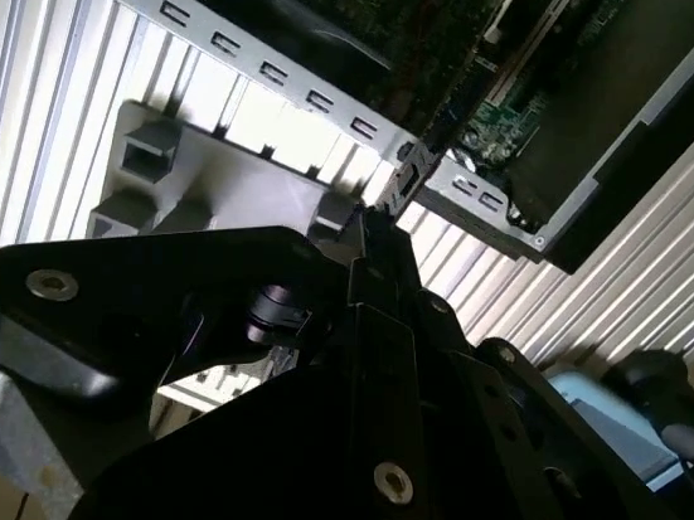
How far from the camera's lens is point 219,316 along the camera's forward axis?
0.097 metres

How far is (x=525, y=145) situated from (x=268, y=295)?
32.5cm

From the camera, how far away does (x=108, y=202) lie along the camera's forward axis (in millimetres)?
401

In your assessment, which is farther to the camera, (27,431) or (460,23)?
(460,23)

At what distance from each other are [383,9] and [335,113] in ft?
0.539

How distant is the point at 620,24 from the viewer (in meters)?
0.317

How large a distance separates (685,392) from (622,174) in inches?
13.66

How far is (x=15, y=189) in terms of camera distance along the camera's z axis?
1.400 feet

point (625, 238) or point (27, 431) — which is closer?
point (27, 431)

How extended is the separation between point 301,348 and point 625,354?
0.470 m

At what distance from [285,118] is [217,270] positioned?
1.037ft

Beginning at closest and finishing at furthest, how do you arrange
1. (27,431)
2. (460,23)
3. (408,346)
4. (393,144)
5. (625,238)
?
1. (27,431)
2. (408,346)
3. (393,144)
4. (460,23)
5. (625,238)

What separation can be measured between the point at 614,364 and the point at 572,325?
2.72 inches

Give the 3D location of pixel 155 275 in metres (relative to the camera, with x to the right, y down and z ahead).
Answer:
(-0.032, 0.003, 0.084)

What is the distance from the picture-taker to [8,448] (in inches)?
2.70

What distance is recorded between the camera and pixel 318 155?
1.314 ft

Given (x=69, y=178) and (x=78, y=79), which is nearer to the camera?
(x=78, y=79)

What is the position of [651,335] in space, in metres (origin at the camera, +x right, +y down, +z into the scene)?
(0.292, 0.072, 0.464)

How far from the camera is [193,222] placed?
0.397 m

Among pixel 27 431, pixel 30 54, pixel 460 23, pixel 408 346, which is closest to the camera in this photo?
pixel 27 431

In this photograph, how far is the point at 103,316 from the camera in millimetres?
72

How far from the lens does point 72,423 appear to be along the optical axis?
0.216 ft

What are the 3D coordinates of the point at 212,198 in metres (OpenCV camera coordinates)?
(-0.111, -0.051, 0.416)
